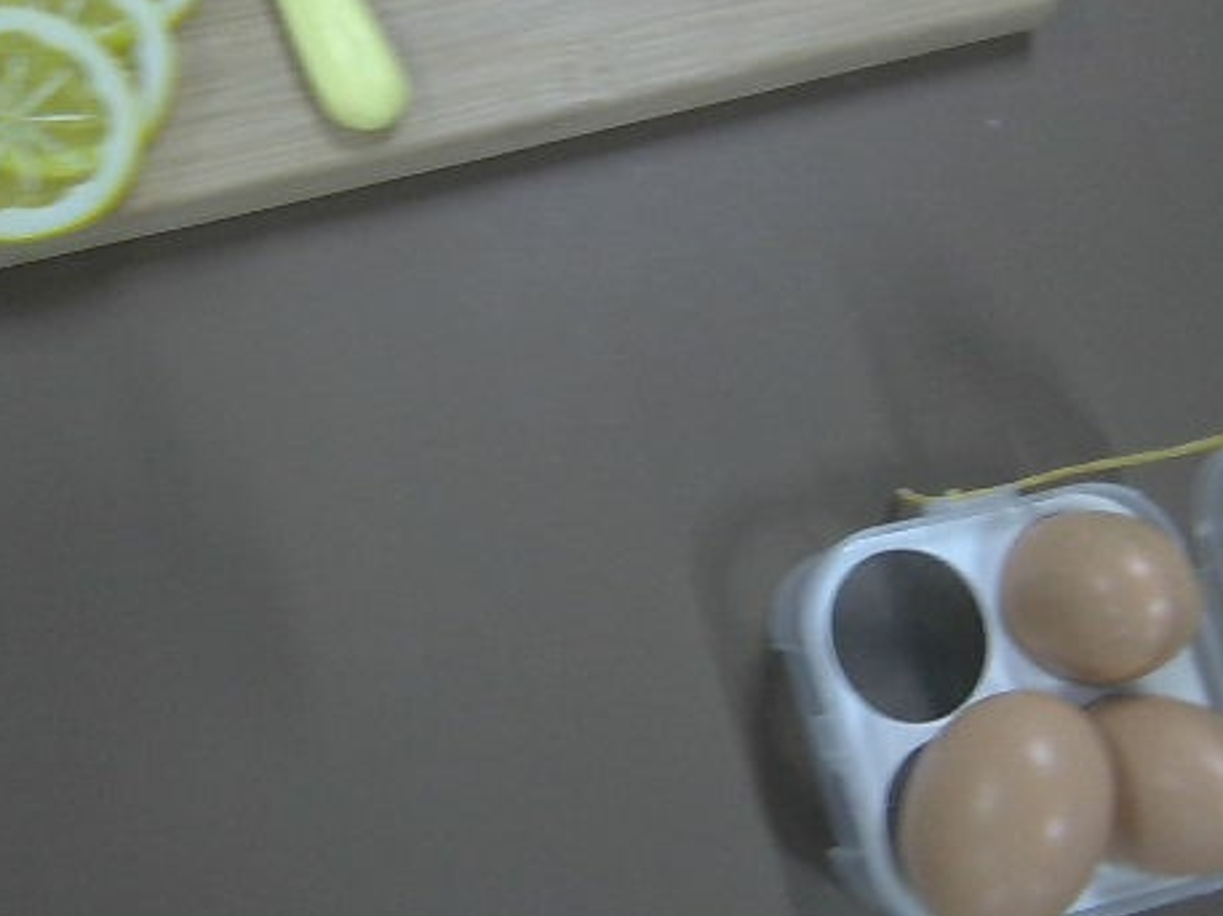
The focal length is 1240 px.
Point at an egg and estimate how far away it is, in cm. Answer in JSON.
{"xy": [1008, 802], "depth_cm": 26.8}
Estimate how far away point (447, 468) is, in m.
0.324
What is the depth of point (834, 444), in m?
0.341
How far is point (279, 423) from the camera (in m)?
0.320
